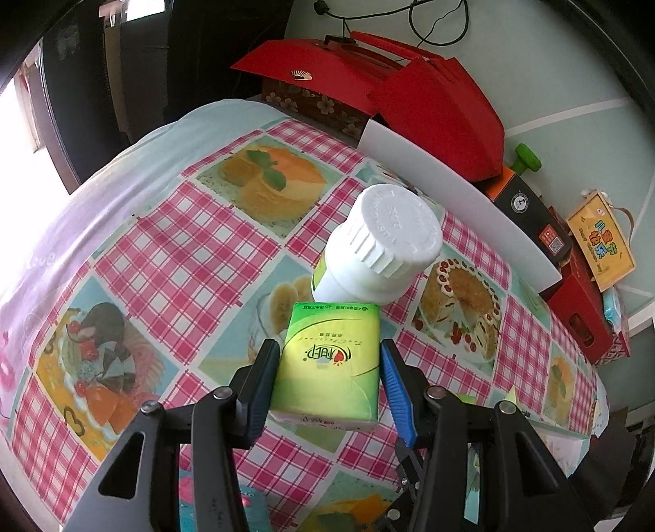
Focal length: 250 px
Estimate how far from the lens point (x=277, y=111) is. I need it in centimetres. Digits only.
30.6

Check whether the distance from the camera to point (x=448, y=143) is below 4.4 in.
no

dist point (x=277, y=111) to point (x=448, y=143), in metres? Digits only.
0.250

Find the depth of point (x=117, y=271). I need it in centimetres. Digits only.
15.3

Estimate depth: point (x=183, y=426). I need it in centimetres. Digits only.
6.0

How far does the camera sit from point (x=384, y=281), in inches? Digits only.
5.1

